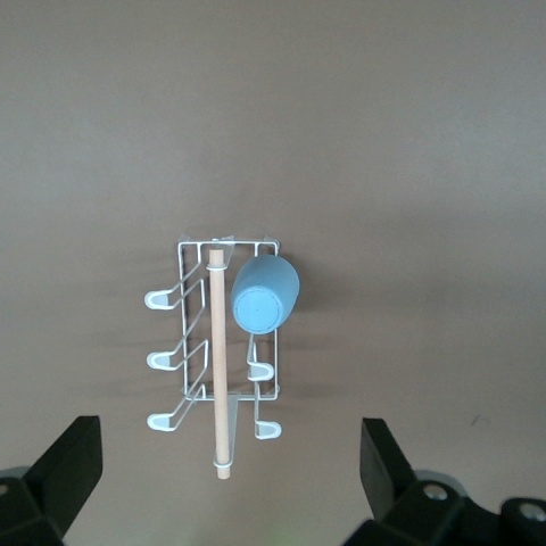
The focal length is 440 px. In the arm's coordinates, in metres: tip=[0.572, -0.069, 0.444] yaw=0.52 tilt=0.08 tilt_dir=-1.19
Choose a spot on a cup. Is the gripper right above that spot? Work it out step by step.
Cup: pixel (263, 292)
Where the gripper would land: (251, 292)
Gap right in the picture ≈ 0.012 m
Gap up in the picture ≈ -0.001 m
Picture right, in the arm's axes = (cos(yaw), sin(yaw)) = (cos(0.52), sin(0.52)) = (0.868, 0.497)
Picture up, in the arm's axes = (-sin(yaw), cos(yaw)) = (-0.497, 0.868)
Move = gap right · picture right + gap up · picture up = 0.012 · (0.868, 0.497) + (-0.001) · (-0.497, 0.868) = (0.011, 0.005) m
Target = tip + move = (0.572, -0.069) + (0.011, 0.005) = (0.583, -0.064) m
Length of the move = √(0.011² + 0.005²) = 0.012 m
Lined up (within 0.02 m)? 0.012 < 0.02, so yes
